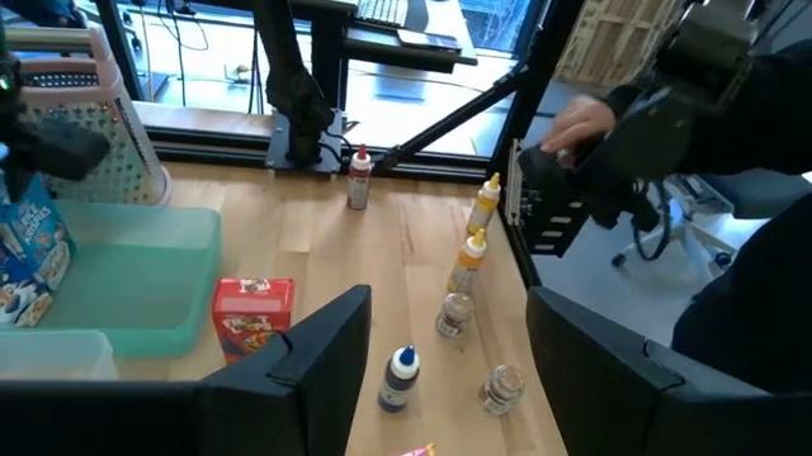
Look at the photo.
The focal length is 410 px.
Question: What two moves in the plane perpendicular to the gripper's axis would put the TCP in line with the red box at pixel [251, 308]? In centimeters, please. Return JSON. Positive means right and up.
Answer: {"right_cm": -16.2, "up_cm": -14.7}

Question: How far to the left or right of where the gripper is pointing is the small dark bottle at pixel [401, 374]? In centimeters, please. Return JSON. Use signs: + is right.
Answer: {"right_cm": -1.9}

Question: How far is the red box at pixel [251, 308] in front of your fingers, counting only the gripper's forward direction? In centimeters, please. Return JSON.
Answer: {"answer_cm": 24.7}

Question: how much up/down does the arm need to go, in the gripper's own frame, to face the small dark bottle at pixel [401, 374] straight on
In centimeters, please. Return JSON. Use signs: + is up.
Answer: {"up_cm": -21.6}

